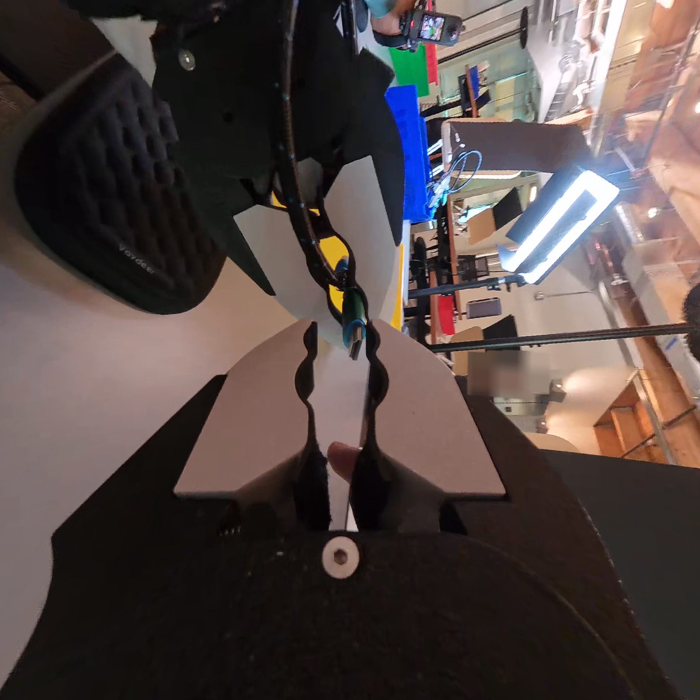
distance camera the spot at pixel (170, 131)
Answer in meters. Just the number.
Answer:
0.219
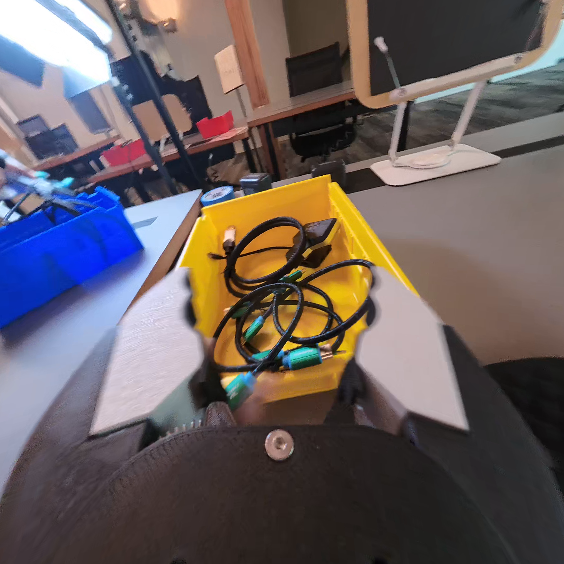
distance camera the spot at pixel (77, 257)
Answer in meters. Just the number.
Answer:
0.425
